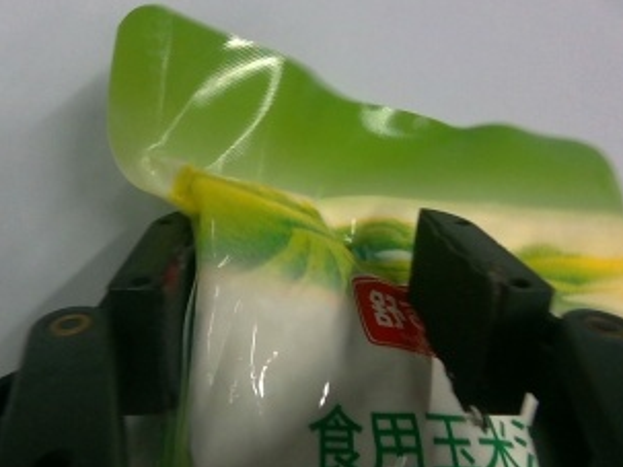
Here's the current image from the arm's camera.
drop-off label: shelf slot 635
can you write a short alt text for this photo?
a green and white plastic package with chinese writing sits between dark gripper fingers against a pale surface.
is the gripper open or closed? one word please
open
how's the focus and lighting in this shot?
a bit soft and dim, with shiny glare
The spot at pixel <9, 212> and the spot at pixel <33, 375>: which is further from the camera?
The spot at pixel <9, 212>
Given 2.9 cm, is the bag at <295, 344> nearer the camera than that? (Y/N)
N
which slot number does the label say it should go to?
it should go to slot 635.
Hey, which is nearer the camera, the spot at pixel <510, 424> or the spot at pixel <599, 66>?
The spot at pixel <510, 424>
